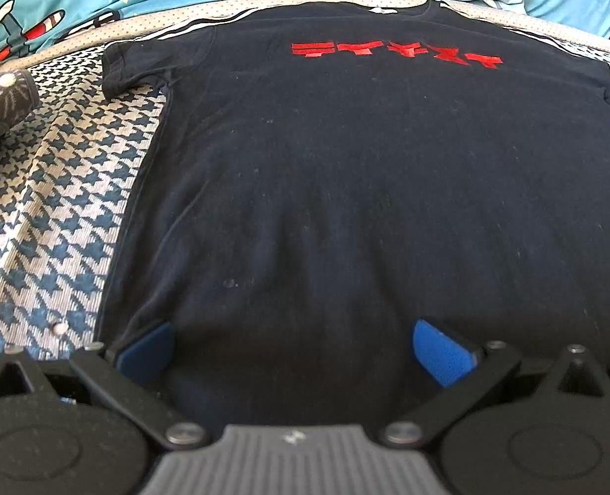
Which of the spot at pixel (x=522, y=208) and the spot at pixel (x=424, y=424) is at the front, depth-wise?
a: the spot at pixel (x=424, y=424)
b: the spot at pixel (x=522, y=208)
a

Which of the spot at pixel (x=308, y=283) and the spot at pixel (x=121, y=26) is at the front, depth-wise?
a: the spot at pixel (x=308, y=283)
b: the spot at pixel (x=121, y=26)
a

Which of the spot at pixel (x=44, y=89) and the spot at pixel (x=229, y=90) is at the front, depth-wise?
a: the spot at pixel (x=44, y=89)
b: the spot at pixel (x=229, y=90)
b

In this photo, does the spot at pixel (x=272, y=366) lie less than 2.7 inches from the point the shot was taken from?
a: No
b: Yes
a

